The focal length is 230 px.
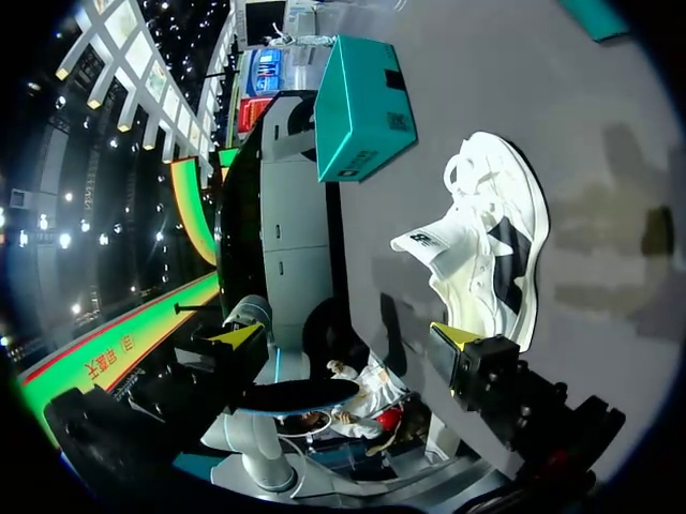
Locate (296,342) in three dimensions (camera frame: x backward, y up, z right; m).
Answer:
(-2.531, -1.156, -0.622)

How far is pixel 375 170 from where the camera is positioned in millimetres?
617

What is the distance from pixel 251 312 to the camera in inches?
17.04

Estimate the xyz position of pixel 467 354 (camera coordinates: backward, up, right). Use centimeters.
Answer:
(-6.7, -3.9, 4.3)

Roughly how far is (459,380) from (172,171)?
738.4cm

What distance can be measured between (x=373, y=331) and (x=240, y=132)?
666.8 centimetres

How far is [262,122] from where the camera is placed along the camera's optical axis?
240.0 cm

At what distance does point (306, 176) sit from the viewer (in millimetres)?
2568

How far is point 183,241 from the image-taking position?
5249 mm

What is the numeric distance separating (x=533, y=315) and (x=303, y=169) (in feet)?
8.782

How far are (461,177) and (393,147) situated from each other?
254mm

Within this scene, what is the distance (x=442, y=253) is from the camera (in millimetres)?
171

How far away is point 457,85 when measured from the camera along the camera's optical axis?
267 millimetres

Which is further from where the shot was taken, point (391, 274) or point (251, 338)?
point (391, 274)

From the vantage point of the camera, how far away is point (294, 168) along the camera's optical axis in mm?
2530

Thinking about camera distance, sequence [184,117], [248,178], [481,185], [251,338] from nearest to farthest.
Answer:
[251,338], [481,185], [248,178], [184,117]

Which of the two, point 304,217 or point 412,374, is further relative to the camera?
point 304,217

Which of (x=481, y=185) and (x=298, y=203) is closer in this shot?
(x=481, y=185)

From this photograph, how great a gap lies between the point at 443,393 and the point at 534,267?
13.52 inches

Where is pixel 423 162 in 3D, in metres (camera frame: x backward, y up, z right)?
(-0.402, 0.164, 0.147)

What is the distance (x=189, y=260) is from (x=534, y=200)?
7.032 m

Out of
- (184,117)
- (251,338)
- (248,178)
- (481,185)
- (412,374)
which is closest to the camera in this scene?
(251,338)

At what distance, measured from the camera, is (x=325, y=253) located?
2643 millimetres
